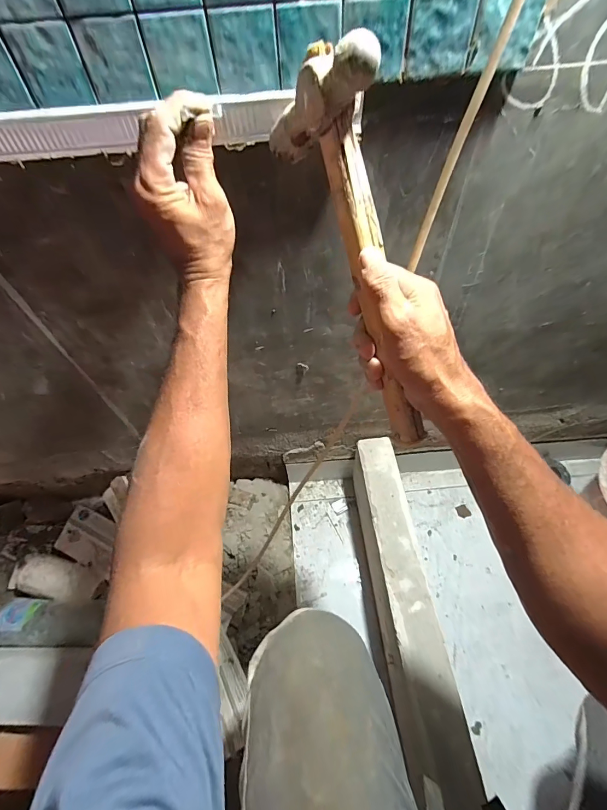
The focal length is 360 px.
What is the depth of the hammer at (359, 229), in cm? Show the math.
Edge pixels: (356, 28), (403, 442)
Physical size across the view ~ 34.8 cm
Size in the image = sqrt((403 - 356)**2 + (442 - 28)**2) = 417 px
Distance from the camera = focal length * physical size / size in the image = 360 * 34.8 / 417 = 30.0 cm
